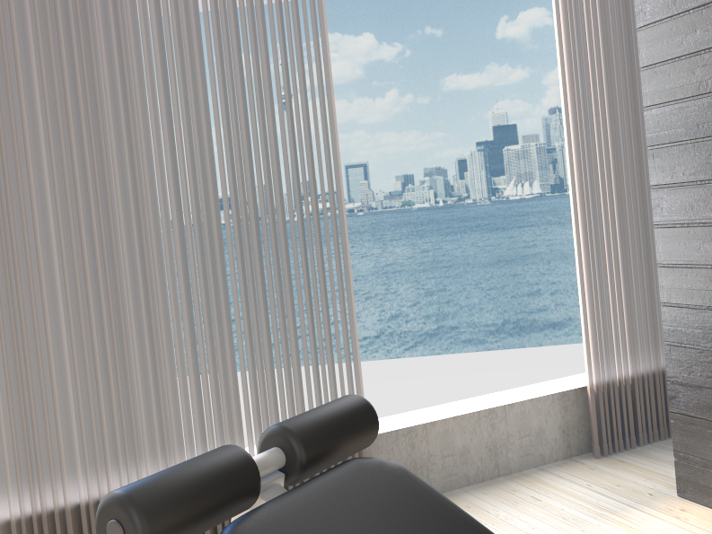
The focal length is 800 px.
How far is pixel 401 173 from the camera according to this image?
31634 mm

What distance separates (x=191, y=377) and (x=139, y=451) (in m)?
0.25

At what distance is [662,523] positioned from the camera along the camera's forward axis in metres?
2.38

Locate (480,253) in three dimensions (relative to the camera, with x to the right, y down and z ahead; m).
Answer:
(4.97, -0.54, 31.51)

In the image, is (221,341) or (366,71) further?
(366,71)

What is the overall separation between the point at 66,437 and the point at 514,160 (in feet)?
98.4

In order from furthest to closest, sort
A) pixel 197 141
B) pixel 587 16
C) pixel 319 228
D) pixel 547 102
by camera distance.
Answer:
pixel 547 102, pixel 587 16, pixel 319 228, pixel 197 141

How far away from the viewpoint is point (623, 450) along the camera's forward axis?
10.1 feet

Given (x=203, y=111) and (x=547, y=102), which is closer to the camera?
(x=203, y=111)

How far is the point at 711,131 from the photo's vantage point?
7.41 ft

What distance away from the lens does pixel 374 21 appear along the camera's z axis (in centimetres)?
3131

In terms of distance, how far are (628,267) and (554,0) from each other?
41.9 inches

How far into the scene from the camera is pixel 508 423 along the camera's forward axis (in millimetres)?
2952

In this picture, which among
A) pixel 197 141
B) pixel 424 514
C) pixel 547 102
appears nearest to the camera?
pixel 424 514

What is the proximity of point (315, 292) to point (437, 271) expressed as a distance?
2941 centimetres

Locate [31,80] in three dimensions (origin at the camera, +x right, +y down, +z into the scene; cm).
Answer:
(-91, -52, 226)

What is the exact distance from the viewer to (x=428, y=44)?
3112 centimetres

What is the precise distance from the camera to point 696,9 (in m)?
2.26

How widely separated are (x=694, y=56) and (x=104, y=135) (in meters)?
1.73

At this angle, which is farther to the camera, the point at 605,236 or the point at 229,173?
the point at 605,236

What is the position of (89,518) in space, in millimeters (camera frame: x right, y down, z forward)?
(-757, 714, 2331)

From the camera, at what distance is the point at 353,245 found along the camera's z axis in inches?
1263

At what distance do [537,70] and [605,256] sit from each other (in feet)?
96.4
